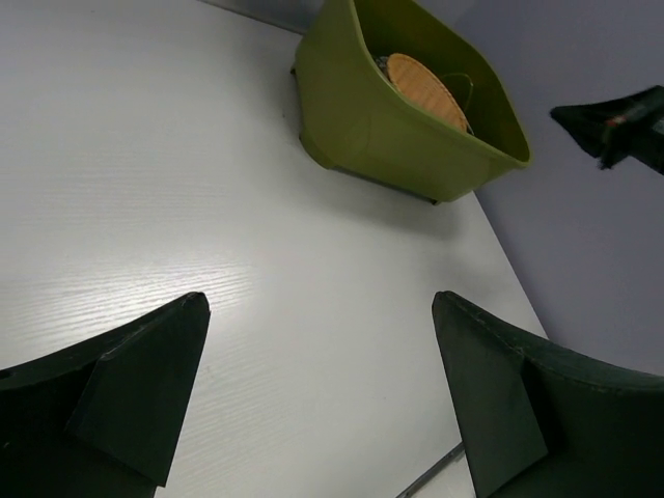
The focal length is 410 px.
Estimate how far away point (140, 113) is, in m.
0.431
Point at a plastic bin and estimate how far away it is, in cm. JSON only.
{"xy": [365, 130], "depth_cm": 51.5}
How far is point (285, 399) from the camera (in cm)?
39.6
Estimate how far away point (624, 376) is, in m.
0.070
